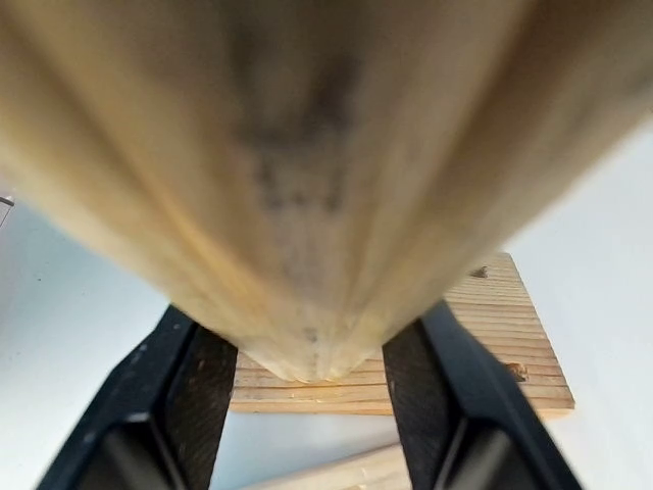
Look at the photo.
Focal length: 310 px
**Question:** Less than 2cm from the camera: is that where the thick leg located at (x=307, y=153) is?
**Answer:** no

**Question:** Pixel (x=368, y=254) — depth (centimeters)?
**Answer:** 5.7cm

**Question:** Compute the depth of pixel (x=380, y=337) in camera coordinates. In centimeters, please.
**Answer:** 7.5cm

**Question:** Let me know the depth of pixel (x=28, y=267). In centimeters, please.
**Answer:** 22.5cm

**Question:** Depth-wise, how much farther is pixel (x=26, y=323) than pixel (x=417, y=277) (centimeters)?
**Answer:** 14.2cm

